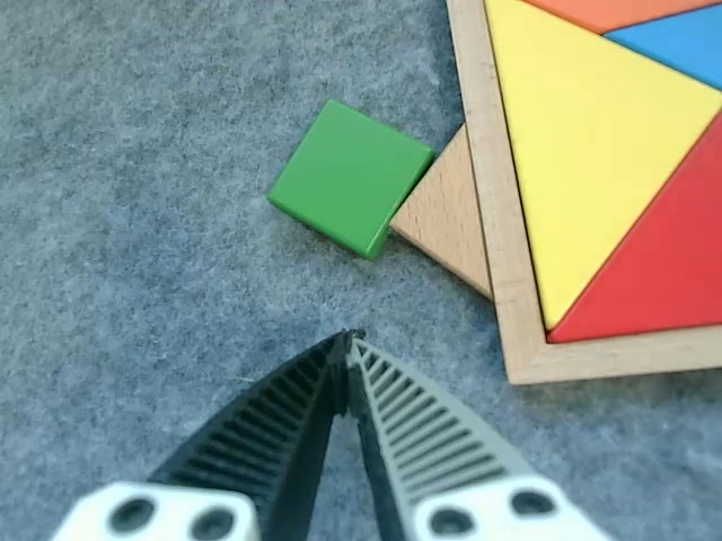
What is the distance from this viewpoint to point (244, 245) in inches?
6.39

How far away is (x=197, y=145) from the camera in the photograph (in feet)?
0.570

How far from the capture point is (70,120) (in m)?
0.192

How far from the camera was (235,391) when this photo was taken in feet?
0.507

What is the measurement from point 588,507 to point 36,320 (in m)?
0.182

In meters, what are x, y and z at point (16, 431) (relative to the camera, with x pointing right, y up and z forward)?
(-0.117, -0.055, 0.173)

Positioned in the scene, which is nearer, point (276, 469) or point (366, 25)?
point (276, 469)

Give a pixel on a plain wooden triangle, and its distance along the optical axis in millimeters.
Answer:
[450, 221], 137 millimeters

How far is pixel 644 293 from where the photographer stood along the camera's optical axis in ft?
0.391

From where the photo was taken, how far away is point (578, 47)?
0.440 feet

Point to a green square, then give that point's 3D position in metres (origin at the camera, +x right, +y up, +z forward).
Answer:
(350, 178), at (-0.003, 0.026, 0.145)

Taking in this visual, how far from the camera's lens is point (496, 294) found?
13.0 centimetres

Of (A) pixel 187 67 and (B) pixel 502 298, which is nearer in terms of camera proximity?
(B) pixel 502 298

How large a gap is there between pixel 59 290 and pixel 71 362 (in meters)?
0.026

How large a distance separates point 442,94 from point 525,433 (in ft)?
0.325

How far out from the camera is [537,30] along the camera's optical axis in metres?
0.138

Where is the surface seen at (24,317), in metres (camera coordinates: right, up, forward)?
(-0.119, -0.017, 0.181)

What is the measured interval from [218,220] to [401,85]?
0.237ft

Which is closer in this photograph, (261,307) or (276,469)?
(276,469)
